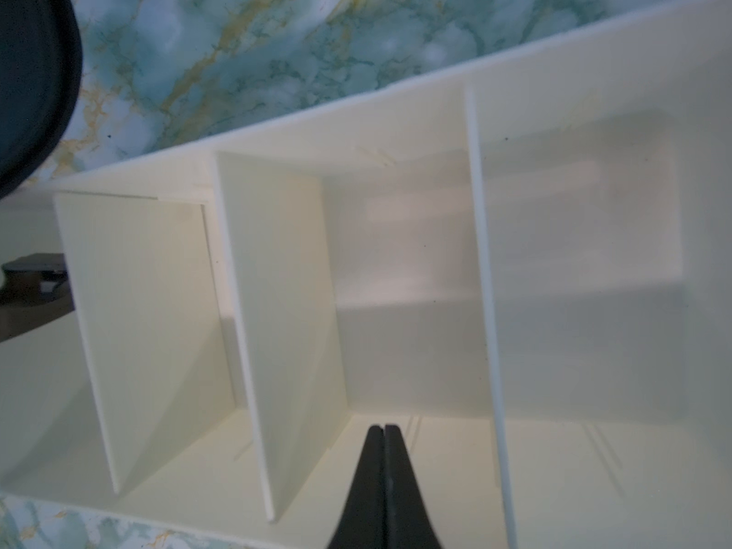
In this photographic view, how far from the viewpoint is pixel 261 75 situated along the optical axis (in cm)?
15.5

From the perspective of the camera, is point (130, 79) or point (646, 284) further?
point (130, 79)

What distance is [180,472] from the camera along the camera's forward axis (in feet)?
0.500

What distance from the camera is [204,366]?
0.581 feet

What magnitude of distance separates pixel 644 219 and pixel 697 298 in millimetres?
33

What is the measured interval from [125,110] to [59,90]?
0.089m

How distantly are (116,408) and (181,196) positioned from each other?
0.096 m

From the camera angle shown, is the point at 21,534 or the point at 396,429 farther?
the point at 21,534

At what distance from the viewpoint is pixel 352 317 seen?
15.5 centimetres

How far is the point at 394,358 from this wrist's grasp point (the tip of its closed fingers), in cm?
5.7

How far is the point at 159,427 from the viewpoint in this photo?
0.157 m

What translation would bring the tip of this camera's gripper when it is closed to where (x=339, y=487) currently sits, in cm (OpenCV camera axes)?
(-1.4, 3.5, 3.5)

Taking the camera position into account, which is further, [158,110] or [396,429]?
[158,110]

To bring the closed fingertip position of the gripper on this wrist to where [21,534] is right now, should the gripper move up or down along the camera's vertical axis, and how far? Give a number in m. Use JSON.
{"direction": "down", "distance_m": 0.152}

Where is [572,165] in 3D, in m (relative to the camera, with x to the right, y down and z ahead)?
(0.082, -0.040, 0.119)

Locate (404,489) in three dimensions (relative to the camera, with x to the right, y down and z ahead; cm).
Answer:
(0.9, 4.4, 6.8)

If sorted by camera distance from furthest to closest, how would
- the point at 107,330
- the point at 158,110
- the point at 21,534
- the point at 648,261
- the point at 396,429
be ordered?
the point at 21,534, the point at 158,110, the point at 107,330, the point at 648,261, the point at 396,429

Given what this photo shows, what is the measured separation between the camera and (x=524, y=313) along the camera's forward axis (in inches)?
5.11

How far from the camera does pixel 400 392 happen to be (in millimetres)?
152

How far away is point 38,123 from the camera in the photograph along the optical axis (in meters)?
0.108

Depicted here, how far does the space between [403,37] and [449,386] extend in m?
0.148

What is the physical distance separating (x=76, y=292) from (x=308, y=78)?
0.134 m

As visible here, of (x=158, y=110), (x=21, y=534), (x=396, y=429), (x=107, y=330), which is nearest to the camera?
(x=396, y=429)

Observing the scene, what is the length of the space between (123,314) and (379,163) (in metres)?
0.135

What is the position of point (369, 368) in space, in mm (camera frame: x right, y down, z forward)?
(3, 44, 155)

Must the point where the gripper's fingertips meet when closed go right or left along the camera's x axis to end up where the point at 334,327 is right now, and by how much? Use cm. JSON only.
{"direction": "left", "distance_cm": 1.9}

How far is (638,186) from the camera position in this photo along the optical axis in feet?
0.370
